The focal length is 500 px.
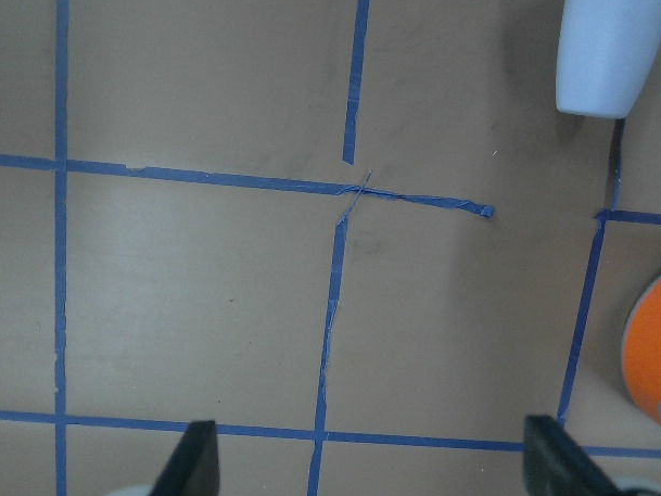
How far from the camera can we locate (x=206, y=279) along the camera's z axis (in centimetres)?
44.9

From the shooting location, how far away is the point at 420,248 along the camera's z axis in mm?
452

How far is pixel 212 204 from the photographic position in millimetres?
436

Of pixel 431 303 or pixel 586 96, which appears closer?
pixel 586 96

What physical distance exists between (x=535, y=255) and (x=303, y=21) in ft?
0.945

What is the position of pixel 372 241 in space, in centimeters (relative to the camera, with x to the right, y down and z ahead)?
(3.8, -0.6, 44.9)

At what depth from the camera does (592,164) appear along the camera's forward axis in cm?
44.6

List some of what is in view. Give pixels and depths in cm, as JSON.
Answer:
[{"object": "cup", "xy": [605, 45], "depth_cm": 36.7}, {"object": "orange can", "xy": [656, 350], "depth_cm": 42.0}]

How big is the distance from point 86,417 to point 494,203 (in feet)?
1.387

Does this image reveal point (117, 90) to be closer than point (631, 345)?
Yes

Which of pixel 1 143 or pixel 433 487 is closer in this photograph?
pixel 1 143

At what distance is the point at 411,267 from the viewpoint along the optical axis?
45.5 cm

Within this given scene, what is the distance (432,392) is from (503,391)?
6.8 centimetres

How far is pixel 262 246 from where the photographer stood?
1.462ft

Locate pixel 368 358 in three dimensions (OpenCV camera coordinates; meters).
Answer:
(0.035, 0.103, 0.470)

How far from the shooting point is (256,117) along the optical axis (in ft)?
1.392

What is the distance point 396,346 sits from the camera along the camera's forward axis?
46.9 cm

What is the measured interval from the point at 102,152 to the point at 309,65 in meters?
0.189
